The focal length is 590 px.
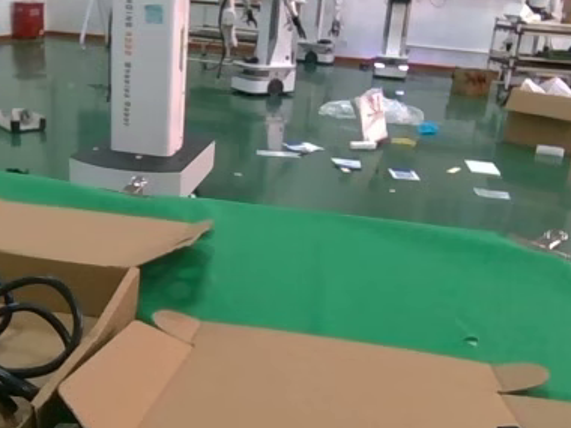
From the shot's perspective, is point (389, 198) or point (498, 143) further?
point (498, 143)

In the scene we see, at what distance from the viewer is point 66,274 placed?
0.490 meters

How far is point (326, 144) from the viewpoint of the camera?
414.7 cm

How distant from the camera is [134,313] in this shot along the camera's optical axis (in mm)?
477

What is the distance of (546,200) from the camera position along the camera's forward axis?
345.7cm

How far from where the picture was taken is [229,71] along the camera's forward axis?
6.286 metres

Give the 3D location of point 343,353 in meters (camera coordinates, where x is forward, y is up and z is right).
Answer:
(0.481, -0.112, 0.046)

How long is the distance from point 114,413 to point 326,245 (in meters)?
0.403

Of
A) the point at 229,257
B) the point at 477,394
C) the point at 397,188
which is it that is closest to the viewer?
the point at 477,394

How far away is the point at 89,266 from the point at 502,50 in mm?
6509

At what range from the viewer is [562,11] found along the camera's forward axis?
19.480ft

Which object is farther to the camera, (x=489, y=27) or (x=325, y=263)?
(x=489, y=27)

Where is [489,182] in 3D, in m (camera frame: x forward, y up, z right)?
(3.659, 0.194, 1.228)

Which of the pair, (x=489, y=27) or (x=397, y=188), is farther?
(x=489, y=27)

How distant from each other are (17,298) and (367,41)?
665.1cm

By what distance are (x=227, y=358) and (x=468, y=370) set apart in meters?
0.191

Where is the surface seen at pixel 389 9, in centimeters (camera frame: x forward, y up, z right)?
(653.0, 226.2, 114.7)

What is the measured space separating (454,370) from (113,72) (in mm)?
2322

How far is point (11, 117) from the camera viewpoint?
3.864m

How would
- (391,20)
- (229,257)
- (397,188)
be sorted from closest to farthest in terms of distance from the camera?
(229,257) < (397,188) < (391,20)

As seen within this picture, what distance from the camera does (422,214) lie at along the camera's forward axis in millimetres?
3060

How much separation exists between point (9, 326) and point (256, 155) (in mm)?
3319

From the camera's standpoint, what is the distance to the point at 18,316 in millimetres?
490
